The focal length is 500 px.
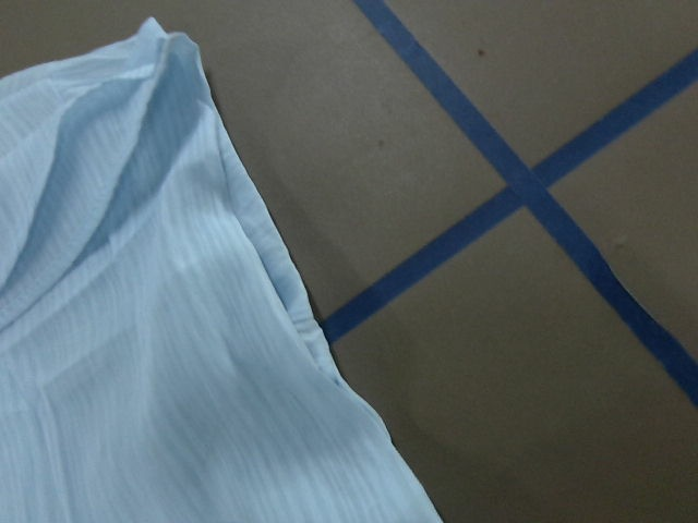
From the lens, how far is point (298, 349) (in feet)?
0.614

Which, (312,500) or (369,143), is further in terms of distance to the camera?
(369,143)

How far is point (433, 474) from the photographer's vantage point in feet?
0.609

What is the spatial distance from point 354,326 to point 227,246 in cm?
6.1

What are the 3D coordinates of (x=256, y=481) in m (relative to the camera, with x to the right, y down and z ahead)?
(-0.036, 0.084, 0.192)

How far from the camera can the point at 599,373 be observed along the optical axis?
0.587 feet

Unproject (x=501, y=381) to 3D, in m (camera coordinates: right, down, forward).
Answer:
(0.055, 0.045, 0.186)

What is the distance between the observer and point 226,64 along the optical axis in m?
0.235

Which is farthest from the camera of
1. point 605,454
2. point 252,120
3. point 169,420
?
point 252,120

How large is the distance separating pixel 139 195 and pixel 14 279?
3.02 inches

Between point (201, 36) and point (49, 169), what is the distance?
3.85 inches

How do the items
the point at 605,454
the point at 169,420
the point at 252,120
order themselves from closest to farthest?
the point at 605,454, the point at 169,420, the point at 252,120

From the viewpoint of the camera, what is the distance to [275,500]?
0.190 m

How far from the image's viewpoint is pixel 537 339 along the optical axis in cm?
18.5

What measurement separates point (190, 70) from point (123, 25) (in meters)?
0.058

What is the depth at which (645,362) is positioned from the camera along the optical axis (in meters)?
0.176

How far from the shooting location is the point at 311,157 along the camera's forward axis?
0.713 feet

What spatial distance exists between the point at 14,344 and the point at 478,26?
0.251 meters

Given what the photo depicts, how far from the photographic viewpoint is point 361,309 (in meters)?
0.201

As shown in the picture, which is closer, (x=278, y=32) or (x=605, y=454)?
(x=605, y=454)

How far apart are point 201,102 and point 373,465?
167 millimetres

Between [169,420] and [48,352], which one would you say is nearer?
[169,420]

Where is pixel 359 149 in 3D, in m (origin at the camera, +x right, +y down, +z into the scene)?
(0.004, -0.047, 0.213)
